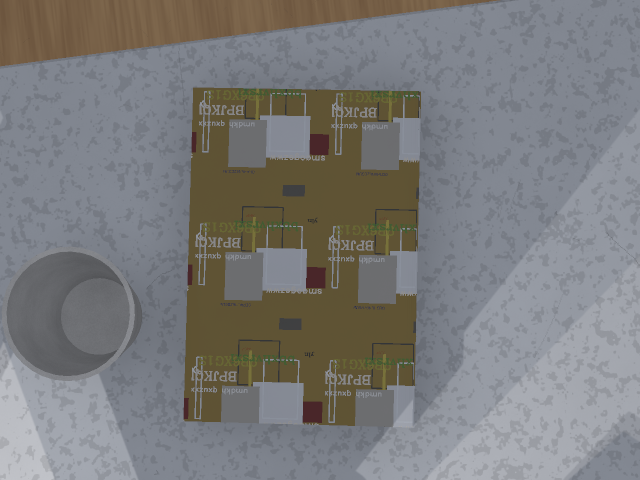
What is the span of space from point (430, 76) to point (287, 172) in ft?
0.383

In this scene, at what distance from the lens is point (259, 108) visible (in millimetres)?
1095

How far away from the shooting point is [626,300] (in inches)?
43.37

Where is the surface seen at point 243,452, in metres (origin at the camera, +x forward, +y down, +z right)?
(1.108, 0.139, -0.050)

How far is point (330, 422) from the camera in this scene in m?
1.080

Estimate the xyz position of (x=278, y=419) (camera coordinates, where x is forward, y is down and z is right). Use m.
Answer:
(1.082, 0.115, -0.027)

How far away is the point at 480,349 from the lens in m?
1.104

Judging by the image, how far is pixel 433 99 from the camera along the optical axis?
1116mm

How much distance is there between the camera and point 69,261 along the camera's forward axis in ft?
3.437

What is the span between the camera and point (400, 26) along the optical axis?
3.675 feet

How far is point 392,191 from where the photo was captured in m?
1.087

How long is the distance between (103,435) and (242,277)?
14.2 cm

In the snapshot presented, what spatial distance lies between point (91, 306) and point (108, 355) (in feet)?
0.134

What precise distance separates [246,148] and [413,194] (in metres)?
0.112
